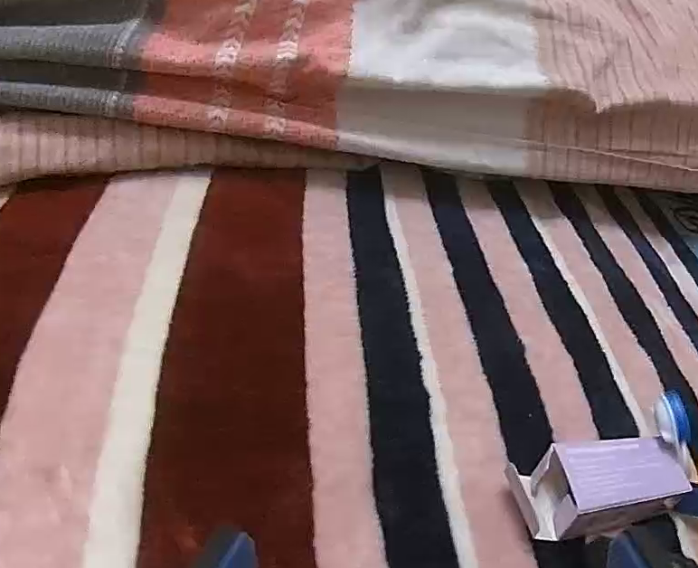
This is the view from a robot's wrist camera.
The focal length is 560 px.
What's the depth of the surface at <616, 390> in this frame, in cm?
32 cm, roughly.

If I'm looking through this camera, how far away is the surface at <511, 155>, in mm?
Roughly 452 mm.

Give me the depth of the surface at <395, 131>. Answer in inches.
17 in or so.

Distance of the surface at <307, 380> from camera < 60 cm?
yes

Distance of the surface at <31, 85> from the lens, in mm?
Its depth is about 341 mm.

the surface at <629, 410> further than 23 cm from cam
yes

